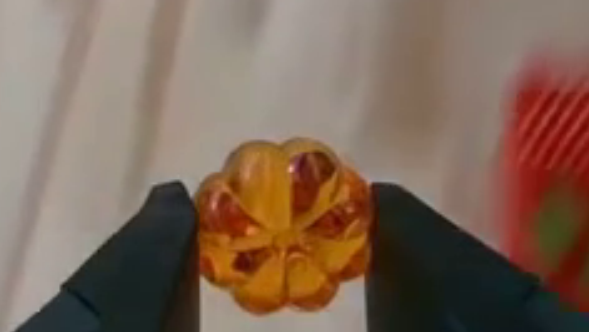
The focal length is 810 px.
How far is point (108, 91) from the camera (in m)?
0.399
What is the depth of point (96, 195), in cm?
37.0
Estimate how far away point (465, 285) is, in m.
0.075
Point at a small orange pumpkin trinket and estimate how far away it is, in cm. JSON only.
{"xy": [283, 228], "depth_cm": 10.1}
